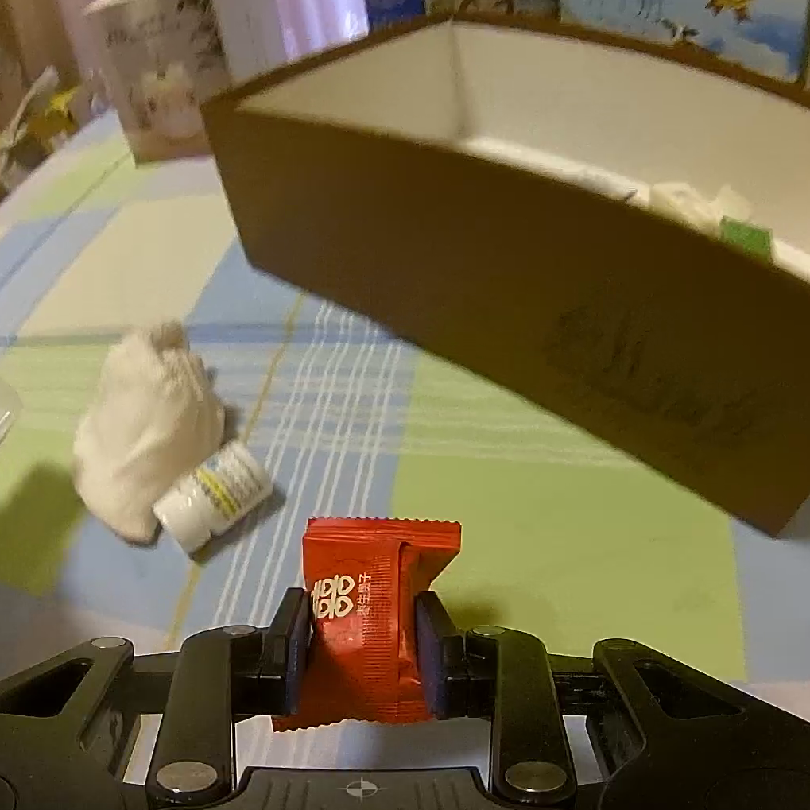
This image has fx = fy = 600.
Prompt: Counting pixel columns from the left edge, does the small white pill bottle at 215,501 sit in a higher-numbered column than the red snack packet at 365,611?
Response: No

Prompt: If you guide a person sharing the camera's view toward the white knitted cloth at 145,422 by clock directions, with 12 straight ahead, is it closer to 3 o'clock or 9 o'clock?
Response: 9 o'clock

Prompt: To move the brown open box at 560,309 to the centre of the picture, should it be slid right or left?
Response: Left

Prompt: Would a student be correct in claiming the camera is closer to the small white pill bottle at 215,501 than to the red snack packet at 365,611?
Response: No

Prompt: If the small white pill bottle at 215,501 and the red snack packet at 365,611 got mixed up and traded places, where would the red snack packet at 365,611 sit relative to the small white pill bottle at 215,501 afterward, left or right?
Response: Left

